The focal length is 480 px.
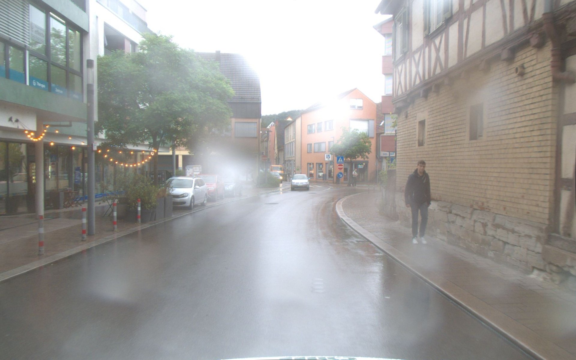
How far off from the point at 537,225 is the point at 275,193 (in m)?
43.5

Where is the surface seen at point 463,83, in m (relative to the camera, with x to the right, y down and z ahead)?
(3.61, -1.90, 10.28)

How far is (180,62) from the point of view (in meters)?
17.7

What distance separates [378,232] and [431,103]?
3.54m

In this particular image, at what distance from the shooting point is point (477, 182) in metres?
9.48

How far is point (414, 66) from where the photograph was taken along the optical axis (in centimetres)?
1330

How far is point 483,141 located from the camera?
9.24 metres

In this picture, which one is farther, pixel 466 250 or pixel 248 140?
pixel 248 140

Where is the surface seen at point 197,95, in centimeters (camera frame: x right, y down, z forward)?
(-340, -278, 1737)

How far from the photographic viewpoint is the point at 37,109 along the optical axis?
498 inches

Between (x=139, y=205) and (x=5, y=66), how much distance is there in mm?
6076

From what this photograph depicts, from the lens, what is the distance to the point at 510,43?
795 centimetres

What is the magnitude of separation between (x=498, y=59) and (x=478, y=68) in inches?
33.3

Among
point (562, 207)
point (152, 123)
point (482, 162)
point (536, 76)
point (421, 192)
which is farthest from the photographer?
point (152, 123)

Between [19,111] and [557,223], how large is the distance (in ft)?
39.9

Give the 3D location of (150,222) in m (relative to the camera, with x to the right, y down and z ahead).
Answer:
(-4.93, 1.51, 16.77)

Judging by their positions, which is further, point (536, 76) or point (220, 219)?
point (220, 219)

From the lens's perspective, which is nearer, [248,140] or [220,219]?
[220,219]

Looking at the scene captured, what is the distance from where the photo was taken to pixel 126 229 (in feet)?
47.2

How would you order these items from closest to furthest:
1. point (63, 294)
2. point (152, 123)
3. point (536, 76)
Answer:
1. point (536, 76)
2. point (63, 294)
3. point (152, 123)

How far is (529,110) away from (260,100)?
149 ft

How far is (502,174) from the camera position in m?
8.45

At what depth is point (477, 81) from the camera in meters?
9.54
